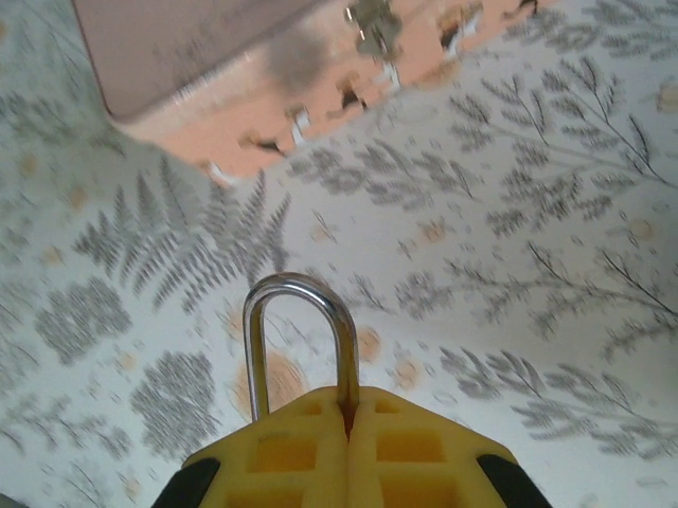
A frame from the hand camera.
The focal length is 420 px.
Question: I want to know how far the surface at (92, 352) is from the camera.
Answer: 25.9 cm

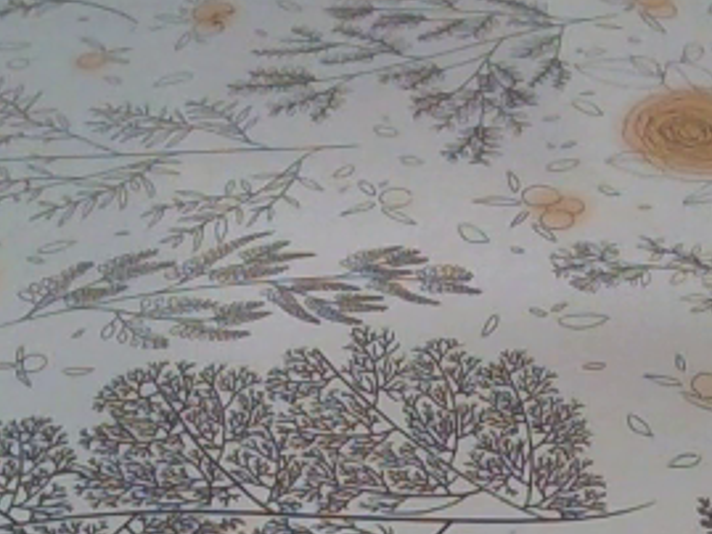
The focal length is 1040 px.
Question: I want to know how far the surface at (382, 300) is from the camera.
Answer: 24.3 cm

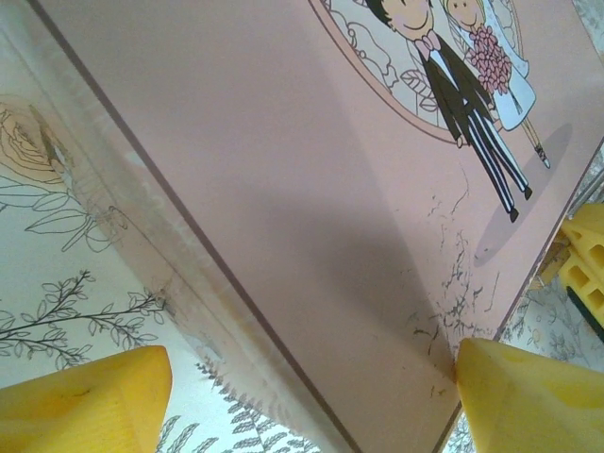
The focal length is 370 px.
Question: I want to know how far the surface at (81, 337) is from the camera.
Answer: 12.4 cm

